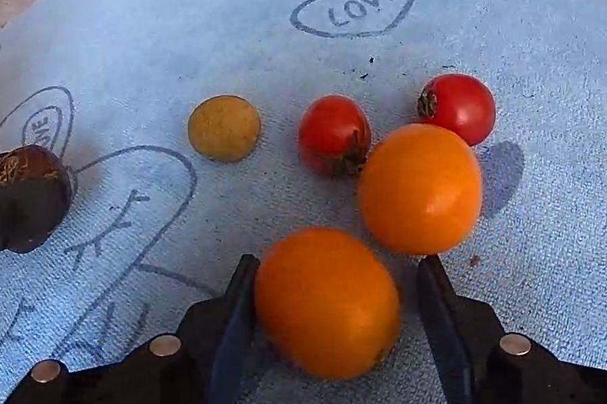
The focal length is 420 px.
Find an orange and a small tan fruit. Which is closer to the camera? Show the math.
Orange: at (327, 310), depth ≈ 9.4 cm
Small tan fruit: at (222, 126), depth ≈ 14.9 cm
Comparison: 9.4 < 14.9
Answer: orange
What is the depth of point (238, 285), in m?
0.10
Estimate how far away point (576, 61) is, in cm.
18.1
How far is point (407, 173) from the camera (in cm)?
10.9
